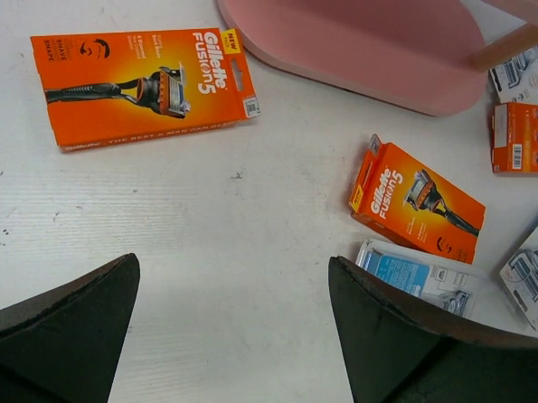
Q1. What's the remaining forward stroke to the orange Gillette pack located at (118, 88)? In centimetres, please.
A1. 21.3

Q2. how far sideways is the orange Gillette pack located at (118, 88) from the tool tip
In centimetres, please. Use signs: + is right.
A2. -11.4

